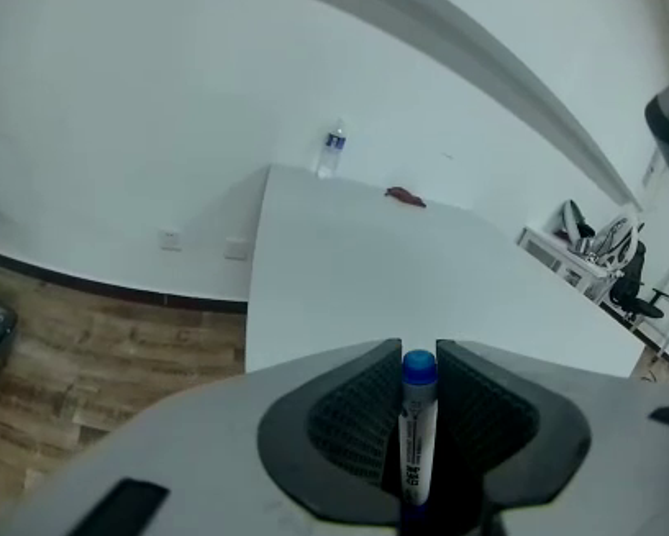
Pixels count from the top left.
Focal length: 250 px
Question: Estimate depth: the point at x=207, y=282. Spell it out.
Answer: One hundred ten centimetres.

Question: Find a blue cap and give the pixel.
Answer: x=418, y=367

